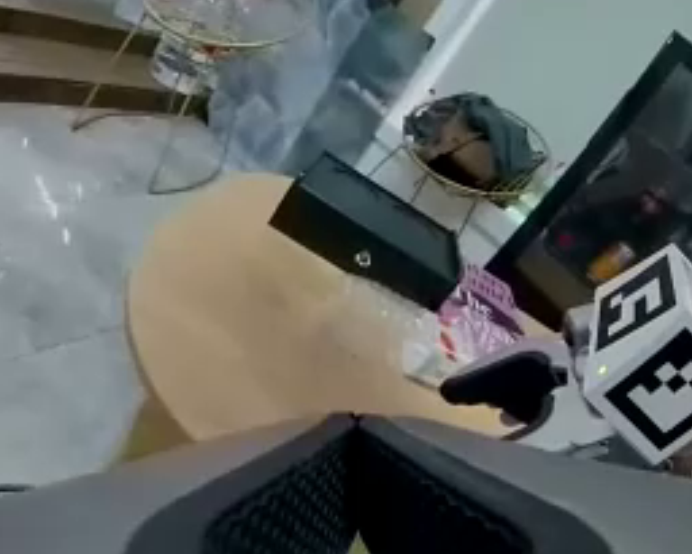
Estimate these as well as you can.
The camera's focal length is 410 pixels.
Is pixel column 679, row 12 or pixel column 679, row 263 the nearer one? pixel column 679, row 263
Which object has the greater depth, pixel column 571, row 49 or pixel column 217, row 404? pixel column 571, row 49
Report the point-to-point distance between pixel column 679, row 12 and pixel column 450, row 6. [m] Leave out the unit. 0.99
